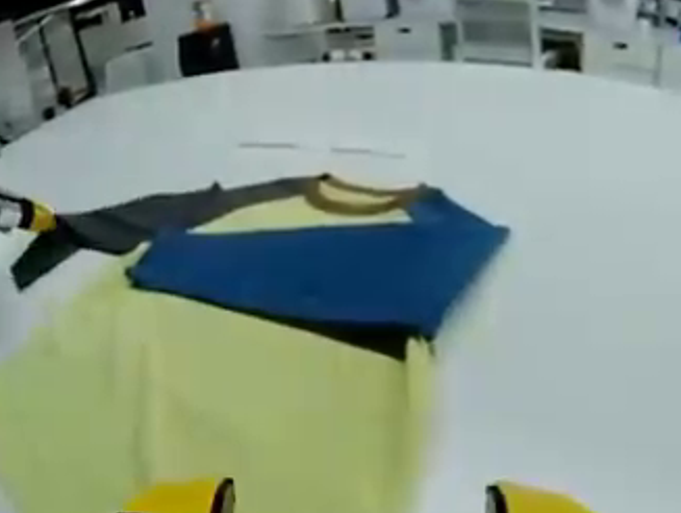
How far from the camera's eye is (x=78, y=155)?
34.18 inches

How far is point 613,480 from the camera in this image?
165 mm

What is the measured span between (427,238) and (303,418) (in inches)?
7.17

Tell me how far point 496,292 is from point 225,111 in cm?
73.6

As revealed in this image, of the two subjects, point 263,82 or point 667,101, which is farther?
point 263,82

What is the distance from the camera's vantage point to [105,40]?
419.8cm

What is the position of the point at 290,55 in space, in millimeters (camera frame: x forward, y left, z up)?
(3127, 381, 1541)

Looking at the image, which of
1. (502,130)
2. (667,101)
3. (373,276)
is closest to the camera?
(373,276)

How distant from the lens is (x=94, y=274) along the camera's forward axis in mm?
399

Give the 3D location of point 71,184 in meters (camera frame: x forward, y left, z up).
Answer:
(0.690, 0.486, 0.135)

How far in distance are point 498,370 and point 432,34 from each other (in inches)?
92.94

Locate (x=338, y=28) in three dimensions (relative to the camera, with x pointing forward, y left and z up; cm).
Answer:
(257.9, 1.4, 146.9)

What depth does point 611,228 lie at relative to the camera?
1.076 feet

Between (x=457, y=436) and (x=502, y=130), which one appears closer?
(x=457, y=436)

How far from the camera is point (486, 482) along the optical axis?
0.18 m

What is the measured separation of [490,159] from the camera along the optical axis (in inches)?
18.93

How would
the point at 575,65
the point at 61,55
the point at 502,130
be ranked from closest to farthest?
the point at 502,130 < the point at 575,65 < the point at 61,55

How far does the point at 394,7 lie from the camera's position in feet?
7.74

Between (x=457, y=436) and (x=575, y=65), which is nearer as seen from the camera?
(x=457, y=436)

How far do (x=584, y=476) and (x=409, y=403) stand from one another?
0.336 ft

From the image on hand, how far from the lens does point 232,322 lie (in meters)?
0.31

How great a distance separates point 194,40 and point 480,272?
2.92 meters

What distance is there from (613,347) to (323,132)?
0.51m
